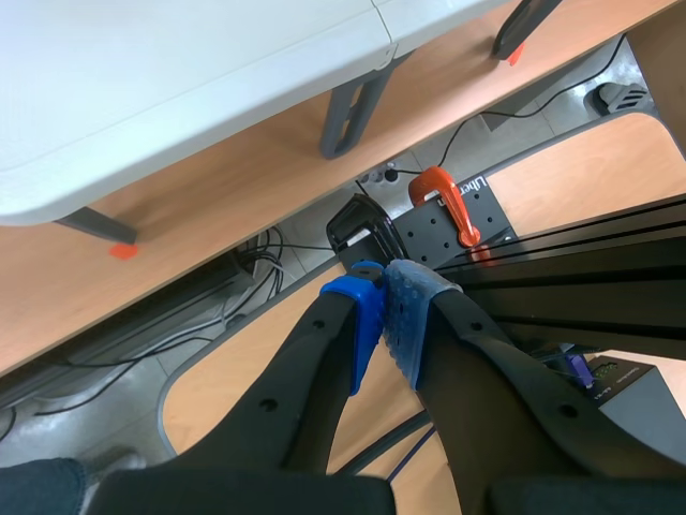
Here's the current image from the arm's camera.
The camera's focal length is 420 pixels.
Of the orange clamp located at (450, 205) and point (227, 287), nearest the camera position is the orange clamp located at (450, 205).
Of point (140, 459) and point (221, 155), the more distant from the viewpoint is point (140, 459).
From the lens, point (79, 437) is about 112.7 centimeters away.
